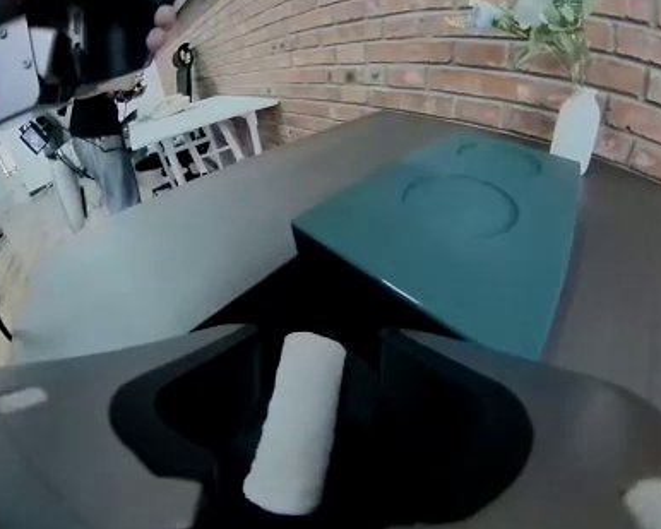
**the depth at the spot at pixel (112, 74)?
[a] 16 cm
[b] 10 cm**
b

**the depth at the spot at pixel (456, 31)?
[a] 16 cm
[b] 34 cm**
b

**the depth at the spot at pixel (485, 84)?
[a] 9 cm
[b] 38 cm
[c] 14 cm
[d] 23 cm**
b

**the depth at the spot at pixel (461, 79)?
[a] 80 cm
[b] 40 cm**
b

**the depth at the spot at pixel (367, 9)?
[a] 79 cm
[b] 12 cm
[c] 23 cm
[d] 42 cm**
d

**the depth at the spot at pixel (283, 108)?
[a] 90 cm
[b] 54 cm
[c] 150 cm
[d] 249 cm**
a

